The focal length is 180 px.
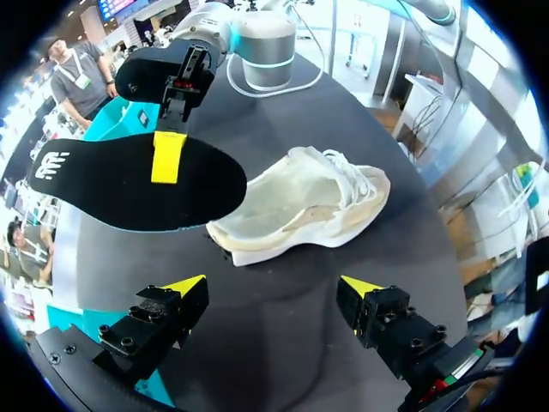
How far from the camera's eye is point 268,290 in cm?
25.1

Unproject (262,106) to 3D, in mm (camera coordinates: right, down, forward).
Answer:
(-30, -285, 439)

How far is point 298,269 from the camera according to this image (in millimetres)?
261

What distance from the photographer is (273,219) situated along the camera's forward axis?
0.266 metres

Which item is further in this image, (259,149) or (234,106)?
(234,106)

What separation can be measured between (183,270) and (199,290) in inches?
8.68

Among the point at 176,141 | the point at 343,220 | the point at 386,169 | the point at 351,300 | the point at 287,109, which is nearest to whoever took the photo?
the point at 351,300

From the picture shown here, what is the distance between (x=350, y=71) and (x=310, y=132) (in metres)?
2.666

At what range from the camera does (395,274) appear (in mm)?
239

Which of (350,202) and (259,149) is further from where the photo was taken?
(259,149)

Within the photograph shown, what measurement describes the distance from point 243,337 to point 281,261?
136 millimetres

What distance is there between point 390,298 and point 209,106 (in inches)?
23.53

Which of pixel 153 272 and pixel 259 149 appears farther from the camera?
pixel 259 149

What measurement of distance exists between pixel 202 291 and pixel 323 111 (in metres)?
0.477

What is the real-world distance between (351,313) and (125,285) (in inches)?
15.86

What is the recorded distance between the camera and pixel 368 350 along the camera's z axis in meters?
0.192

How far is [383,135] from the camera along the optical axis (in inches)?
14.49

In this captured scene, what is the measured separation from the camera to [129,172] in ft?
0.348

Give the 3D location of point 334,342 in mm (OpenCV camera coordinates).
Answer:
(93, 199, 207)

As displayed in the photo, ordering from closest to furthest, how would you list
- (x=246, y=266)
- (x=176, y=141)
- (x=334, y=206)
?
(x=176, y=141), (x=334, y=206), (x=246, y=266)

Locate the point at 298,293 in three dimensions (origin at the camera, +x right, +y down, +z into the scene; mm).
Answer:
(38, 123, 246)

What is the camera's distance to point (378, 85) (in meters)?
1.415

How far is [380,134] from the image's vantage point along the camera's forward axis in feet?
1.212
